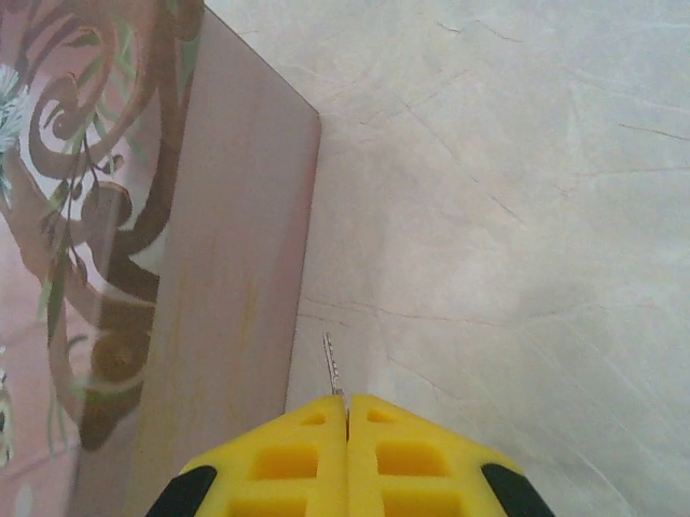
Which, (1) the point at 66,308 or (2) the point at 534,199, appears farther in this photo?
(2) the point at 534,199

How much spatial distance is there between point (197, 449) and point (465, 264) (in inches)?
3.96

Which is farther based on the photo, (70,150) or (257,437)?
(70,150)

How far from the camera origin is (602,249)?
126 millimetres

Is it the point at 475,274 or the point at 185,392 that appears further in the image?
the point at 475,274

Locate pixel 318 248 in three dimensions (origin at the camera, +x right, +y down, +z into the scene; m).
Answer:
(-0.008, -0.005, 0.167)

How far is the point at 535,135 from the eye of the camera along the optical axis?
5.42 inches

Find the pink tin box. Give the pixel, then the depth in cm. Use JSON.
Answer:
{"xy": [226, 269], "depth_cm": 12.6}

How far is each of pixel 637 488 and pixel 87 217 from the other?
0.515ft

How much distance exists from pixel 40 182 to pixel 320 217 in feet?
0.304

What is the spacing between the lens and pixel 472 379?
13.6cm

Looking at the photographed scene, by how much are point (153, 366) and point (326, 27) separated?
0.498ft

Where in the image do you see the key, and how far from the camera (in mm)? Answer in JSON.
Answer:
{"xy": [333, 366], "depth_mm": 154}

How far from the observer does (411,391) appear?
0.144 metres

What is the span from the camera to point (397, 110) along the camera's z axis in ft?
0.525

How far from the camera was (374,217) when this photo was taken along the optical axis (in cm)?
15.8

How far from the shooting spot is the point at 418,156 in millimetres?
154

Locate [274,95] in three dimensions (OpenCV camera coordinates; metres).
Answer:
(-0.022, -0.055, 0.141)

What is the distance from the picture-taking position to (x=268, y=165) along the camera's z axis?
0.141 meters
